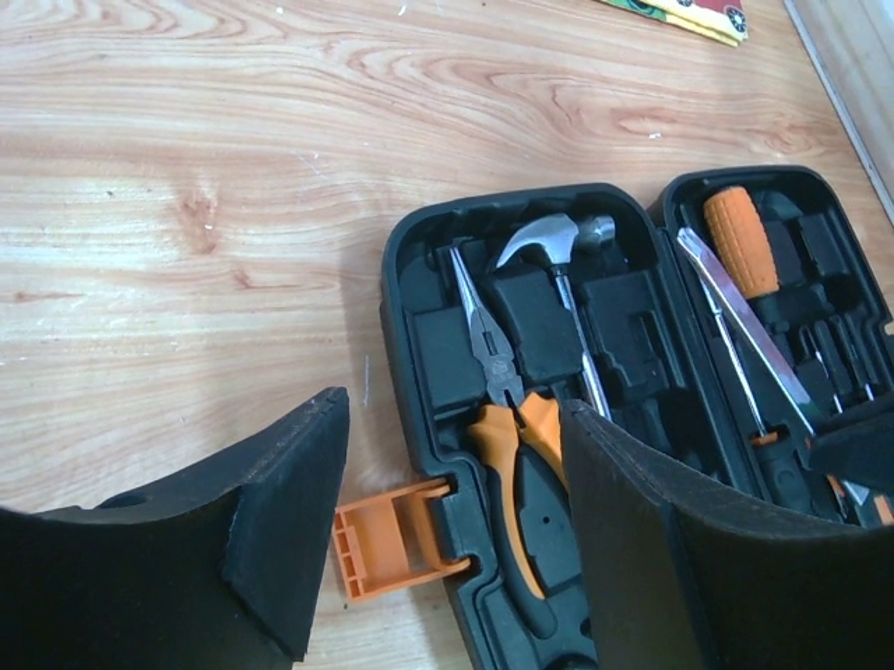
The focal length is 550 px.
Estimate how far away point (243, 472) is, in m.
0.088
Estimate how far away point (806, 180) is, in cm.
32.7
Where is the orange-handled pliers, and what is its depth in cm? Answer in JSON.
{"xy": [513, 415], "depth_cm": 23.1}
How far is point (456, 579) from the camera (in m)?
0.203
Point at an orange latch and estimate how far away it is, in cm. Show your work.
Location: (383, 533)
Endpoints: (384, 493), (411, 585)
Size in the image = √((411 - 384)² + (585 - 493)²) = 96 px
Actual size ≈ 3.6 cm
Distance = focal length × actual size / size in the image = 550 × 3.6 / 96 = 20.6 cm
